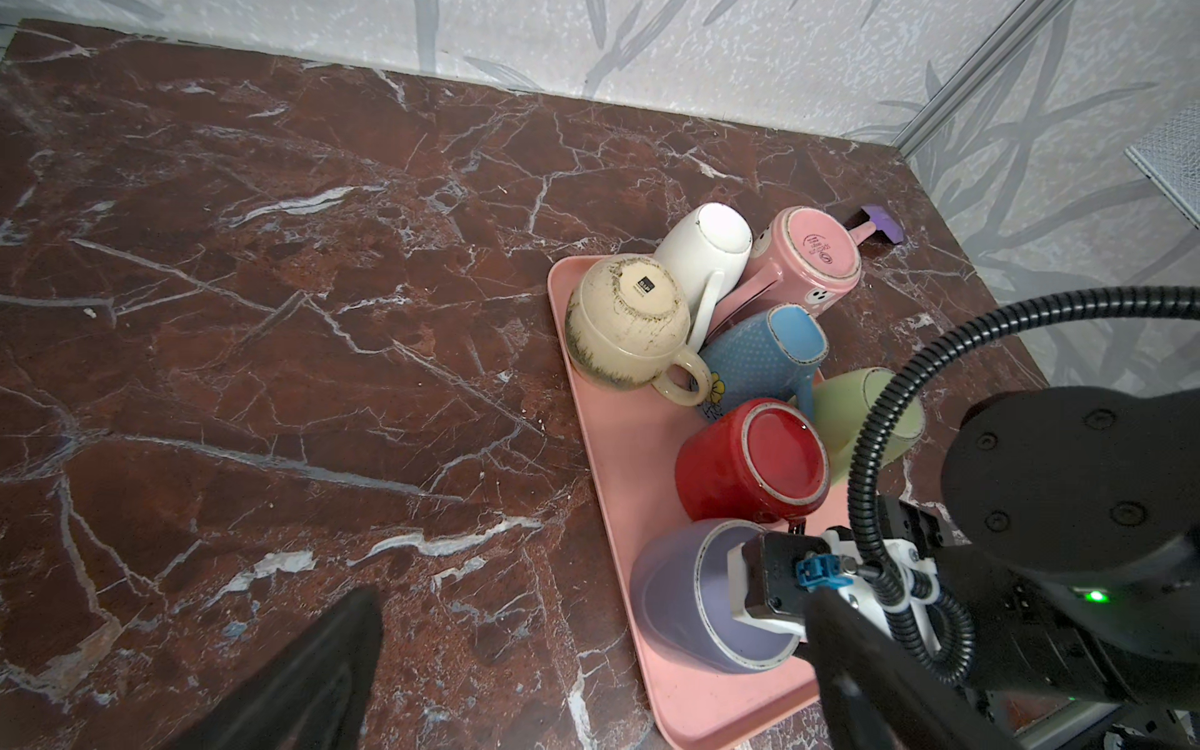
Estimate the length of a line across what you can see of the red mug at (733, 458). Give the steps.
Physical span ≈ 10.9 cm
Opposite edges: (676, 457), (826, 462)
Span in pixels = √((826 − 676)² + (462 − 457)²) = 150 px
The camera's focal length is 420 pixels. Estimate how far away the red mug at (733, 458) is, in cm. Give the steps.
Depth = focal length × physical span / span in pixels = 420 × 10.9 / 150 = 30.5 cm
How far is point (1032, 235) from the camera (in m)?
0.632
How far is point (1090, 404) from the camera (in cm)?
12.6
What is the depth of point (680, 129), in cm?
57.8
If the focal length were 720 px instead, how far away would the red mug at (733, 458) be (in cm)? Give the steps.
Depth = focal length × physical span / span in pixels = 720 × 10.9 / 150 = 52.3 cm
